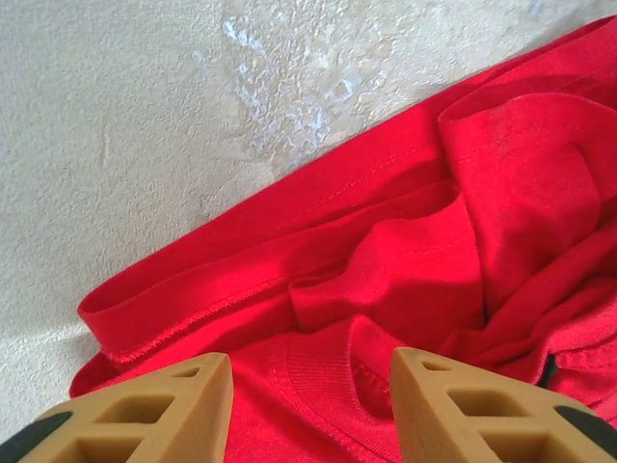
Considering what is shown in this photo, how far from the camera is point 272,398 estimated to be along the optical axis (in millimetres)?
110

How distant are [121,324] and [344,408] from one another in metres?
0.065

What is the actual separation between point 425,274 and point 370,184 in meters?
0.037

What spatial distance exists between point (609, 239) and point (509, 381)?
0.367 feet

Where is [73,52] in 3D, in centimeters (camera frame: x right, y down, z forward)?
(-5.6, -4.3, 9.0)

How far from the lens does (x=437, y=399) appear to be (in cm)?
6.6

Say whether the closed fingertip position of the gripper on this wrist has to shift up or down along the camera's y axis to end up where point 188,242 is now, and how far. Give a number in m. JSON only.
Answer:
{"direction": "up", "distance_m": 0.030}

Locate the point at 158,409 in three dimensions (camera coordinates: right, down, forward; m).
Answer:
(-0.028, 0.035, 0.073)

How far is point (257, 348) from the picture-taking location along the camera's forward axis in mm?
112

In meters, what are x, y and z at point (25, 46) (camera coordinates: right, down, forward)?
(-0.065, -0.043, 0.087)

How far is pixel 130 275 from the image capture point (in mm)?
104

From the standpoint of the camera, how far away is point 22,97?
0.292 feet

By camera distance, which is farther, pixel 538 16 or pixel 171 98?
pixel 538 16

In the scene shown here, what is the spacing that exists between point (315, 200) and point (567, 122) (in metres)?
0.099

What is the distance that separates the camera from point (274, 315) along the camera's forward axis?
11.7 centimetres

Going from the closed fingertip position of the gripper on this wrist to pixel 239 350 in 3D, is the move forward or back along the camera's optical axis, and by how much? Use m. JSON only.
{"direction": "forward", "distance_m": 0.020}

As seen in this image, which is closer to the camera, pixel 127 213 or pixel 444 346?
pixel 127 213

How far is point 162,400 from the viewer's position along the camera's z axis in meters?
0.072

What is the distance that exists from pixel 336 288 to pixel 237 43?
75 millimetres

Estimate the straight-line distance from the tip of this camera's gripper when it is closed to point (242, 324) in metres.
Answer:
0.030

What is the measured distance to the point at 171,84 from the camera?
3.89 inches

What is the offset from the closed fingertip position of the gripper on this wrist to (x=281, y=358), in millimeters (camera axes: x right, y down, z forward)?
(-7, 3, 15)

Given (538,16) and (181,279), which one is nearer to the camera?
(181,279)

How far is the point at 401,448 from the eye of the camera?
87 millimetres

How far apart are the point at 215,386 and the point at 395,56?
0.351 feet
